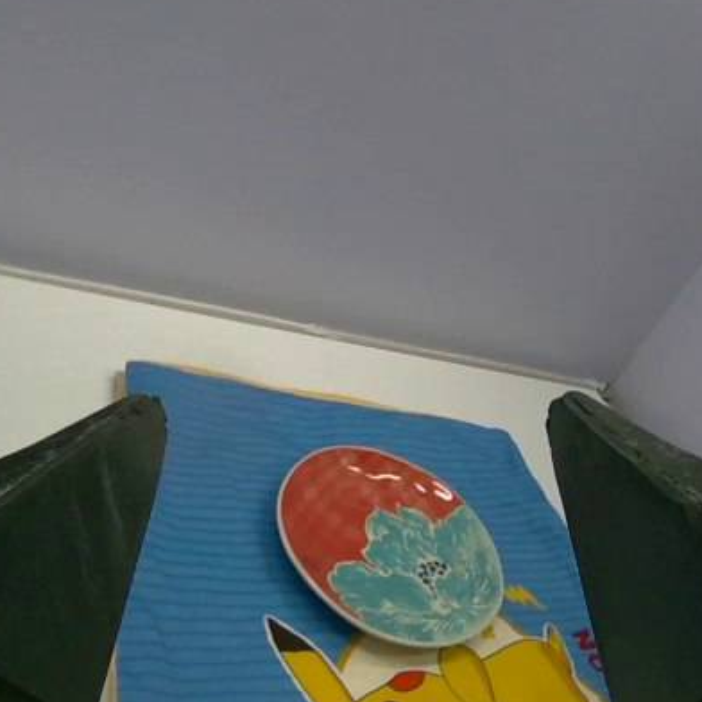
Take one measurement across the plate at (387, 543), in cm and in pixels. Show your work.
Actual size ≈ 21.3 cm
Opposite edges: (292, 467), (486, 626)
Size in pixels = √((486 − 292)² + (626 − 467)²) = 251 px
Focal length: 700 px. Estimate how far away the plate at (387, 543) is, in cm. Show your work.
Distance from the camera = focal length × actual size ÷ size in pixels = 700 × 21.3 ÷ 251 = 59.4 cm
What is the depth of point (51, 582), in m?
0.100
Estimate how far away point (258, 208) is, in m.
0.799
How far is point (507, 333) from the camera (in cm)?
103.6
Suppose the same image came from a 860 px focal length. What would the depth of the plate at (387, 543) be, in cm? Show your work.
Distance from the camera = focal length × actual size ÷ size in pixels = 860 × 21.3 ÷ 251 = 73.0 cm
